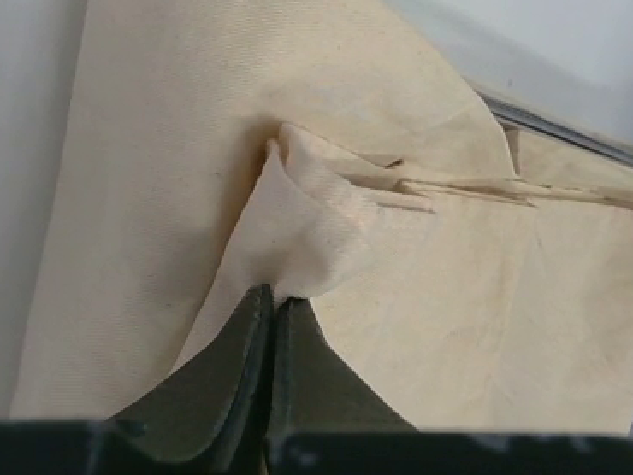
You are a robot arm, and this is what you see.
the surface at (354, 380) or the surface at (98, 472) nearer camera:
the surface at (98, 472)
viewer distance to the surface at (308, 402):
8.4 cm
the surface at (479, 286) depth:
31.0 cm
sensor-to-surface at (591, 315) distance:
37.8 cm
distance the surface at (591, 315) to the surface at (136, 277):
28.7 cm
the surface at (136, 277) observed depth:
17.5 cm
